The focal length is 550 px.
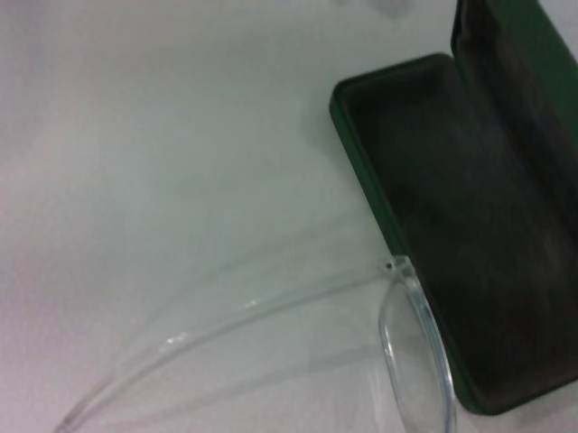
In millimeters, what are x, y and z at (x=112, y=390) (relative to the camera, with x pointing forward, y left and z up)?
(221, 73, -69)

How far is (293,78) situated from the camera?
0.28 meters

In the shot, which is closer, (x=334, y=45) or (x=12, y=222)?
(x=12, y=222)

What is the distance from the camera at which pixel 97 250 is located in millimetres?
241

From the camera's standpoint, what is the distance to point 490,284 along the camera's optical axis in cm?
25.1

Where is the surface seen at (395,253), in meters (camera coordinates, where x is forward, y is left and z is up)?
(0.257, -0.047, -0.017)

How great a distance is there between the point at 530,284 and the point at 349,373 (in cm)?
9.5

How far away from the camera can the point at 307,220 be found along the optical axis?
0.26 m

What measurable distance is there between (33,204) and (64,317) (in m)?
0.05

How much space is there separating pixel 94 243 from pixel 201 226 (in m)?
0.05

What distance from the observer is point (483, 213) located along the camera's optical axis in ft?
0.86

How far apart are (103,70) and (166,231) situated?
90 mm

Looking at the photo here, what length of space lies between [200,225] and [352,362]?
0.298 feet

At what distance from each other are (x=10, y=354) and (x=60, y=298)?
0.03m

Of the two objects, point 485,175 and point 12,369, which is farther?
point 485,175

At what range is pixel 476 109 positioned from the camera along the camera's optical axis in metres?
0.28

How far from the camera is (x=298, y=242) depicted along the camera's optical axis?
25.3 cm

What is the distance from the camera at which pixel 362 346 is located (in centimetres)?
23.9

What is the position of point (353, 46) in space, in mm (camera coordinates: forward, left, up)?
(296, -31, 92)

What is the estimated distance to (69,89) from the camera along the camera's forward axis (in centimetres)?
26.5
